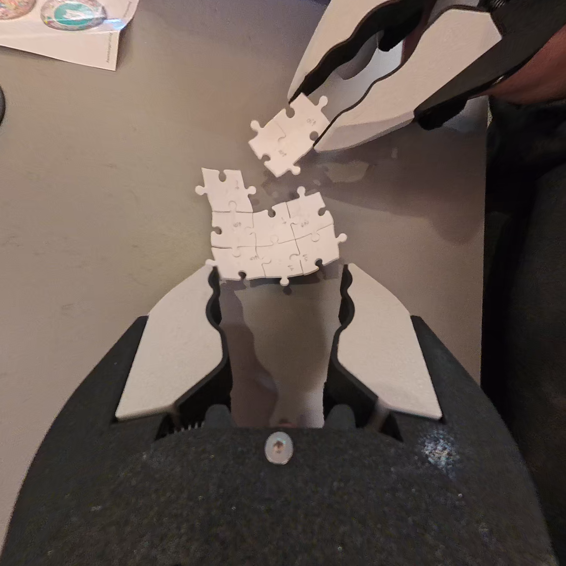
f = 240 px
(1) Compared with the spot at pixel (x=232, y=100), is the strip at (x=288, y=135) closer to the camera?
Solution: yes
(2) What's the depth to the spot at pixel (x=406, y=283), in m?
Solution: 0.176 m
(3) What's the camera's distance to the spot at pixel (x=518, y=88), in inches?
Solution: 5.9 in
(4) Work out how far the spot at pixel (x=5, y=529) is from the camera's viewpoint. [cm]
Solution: 11.8 cm
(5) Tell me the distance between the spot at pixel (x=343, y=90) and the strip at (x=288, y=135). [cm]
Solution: 10.2 cm
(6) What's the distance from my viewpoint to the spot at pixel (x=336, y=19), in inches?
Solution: 5.0 in
